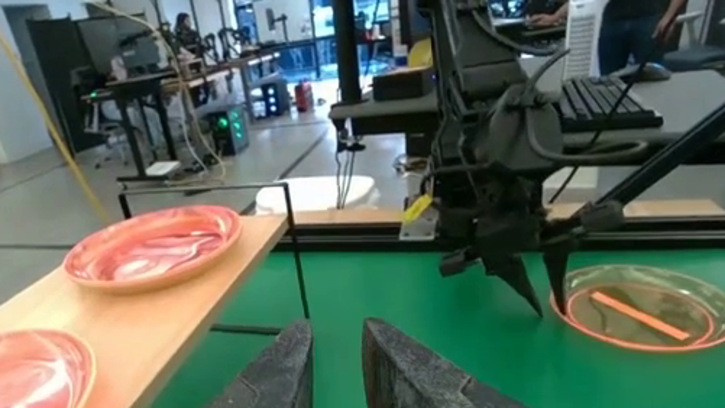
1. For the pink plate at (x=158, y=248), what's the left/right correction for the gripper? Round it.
left: 14 centimeters
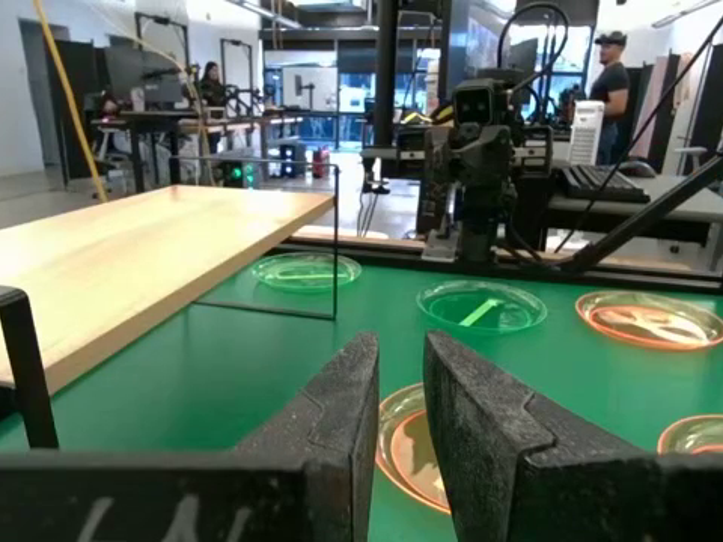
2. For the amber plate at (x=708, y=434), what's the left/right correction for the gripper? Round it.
right: 27 centimeters
